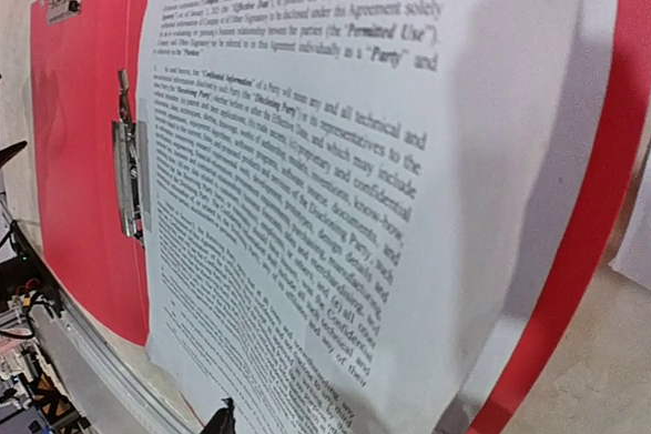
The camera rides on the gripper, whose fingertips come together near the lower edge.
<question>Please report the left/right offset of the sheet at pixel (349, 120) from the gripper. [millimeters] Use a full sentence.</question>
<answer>Centering the tool tip on the sheet at pixel (349, 120) calls for a sideways translation of 12 mm to the right.</answer>
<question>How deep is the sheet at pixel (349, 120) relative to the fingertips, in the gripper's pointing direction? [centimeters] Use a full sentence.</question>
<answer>The fingertips would draw even with the sheet at pixel (349, 120) after a forward move of 3.8 cm.</answer>
